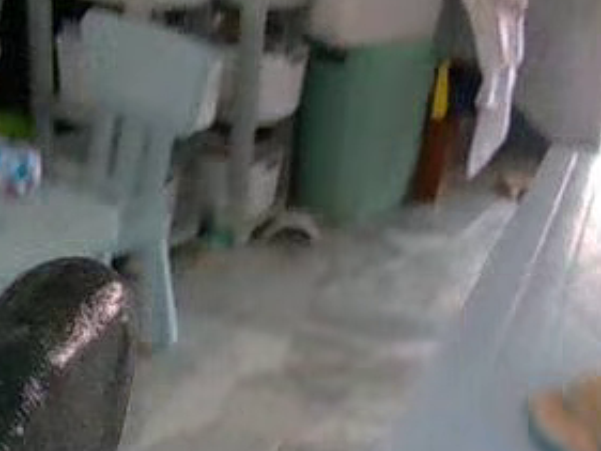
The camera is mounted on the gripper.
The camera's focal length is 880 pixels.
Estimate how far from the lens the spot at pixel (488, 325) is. 0.47 metres.
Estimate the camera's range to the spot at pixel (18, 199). 1.20 metres.
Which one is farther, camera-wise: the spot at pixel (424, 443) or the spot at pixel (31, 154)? The spot at pixel (31, 154).
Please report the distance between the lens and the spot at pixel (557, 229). 0.65 metres.
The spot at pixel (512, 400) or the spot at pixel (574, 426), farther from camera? The spot at pixel (512, 400).
